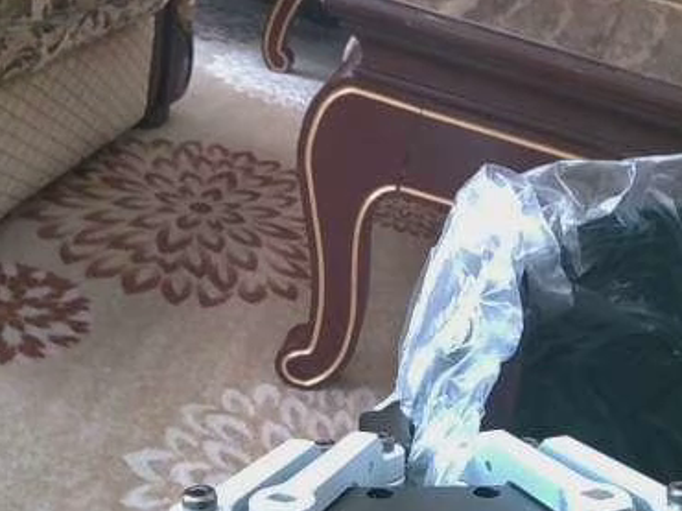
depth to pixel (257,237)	1.250 m
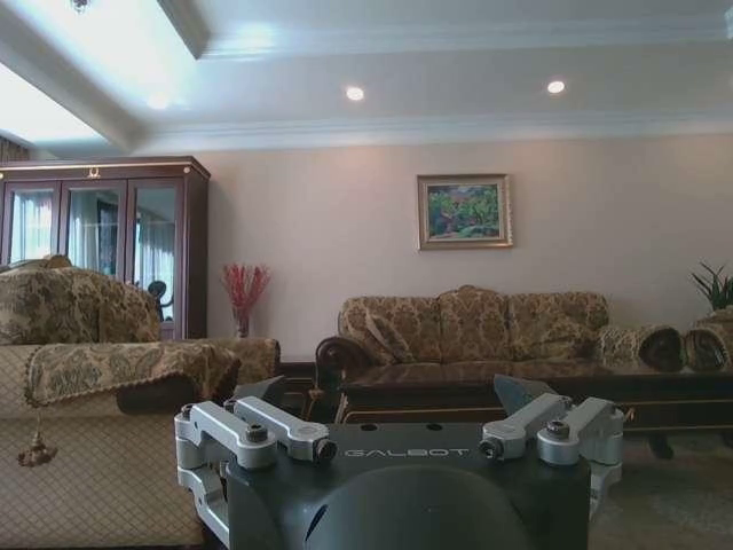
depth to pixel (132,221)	3.351 m
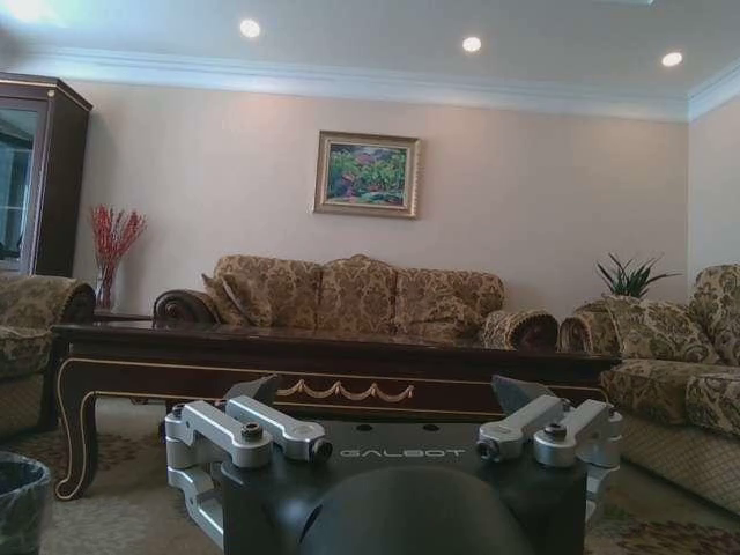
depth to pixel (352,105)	3.489 m
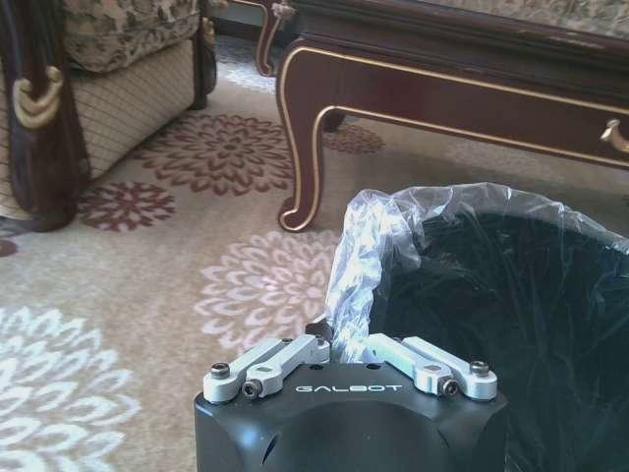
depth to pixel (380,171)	1.247 m
